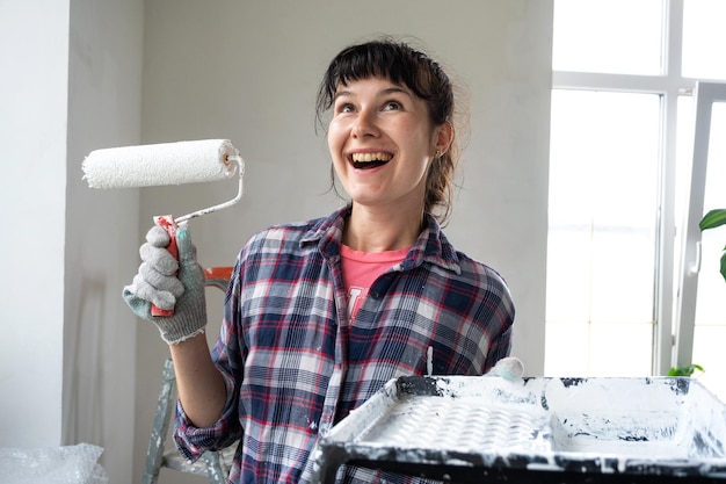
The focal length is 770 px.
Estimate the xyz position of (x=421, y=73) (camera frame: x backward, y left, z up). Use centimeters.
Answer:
(-123, -9, 27)

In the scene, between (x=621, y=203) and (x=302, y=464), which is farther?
(x=621, y=203)

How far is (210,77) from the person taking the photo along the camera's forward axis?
2.79 m

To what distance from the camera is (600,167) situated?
3256mm

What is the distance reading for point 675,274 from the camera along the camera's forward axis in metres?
3.29

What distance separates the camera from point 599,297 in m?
3.28

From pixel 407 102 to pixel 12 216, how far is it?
3.39 feet

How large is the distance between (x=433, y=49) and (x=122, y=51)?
1143 millimetres

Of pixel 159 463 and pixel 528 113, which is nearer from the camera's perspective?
pixel 159 463

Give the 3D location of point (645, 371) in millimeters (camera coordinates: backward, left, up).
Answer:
(-3338, -1229, -565)

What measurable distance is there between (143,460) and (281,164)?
1.16m

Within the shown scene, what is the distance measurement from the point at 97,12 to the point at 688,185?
2.19 meters

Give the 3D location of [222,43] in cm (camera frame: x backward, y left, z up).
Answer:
(-279, 51, 72)

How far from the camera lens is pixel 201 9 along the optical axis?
2.78 meters

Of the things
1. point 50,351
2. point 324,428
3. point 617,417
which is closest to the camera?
point 617,417

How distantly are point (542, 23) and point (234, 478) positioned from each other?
2.34 m

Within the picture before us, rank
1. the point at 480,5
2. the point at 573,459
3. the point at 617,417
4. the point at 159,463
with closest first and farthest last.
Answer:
the point at 573,459 → the point at 617,417 → the point at 159,463 → the point at 480,5

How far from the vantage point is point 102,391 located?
7.24 feet

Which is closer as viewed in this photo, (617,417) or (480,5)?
(617,417)

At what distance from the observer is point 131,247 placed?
101 inches

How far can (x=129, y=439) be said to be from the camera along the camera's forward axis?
262 centimetres

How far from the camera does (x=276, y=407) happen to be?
3.67 feet

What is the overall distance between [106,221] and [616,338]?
86.2 inches
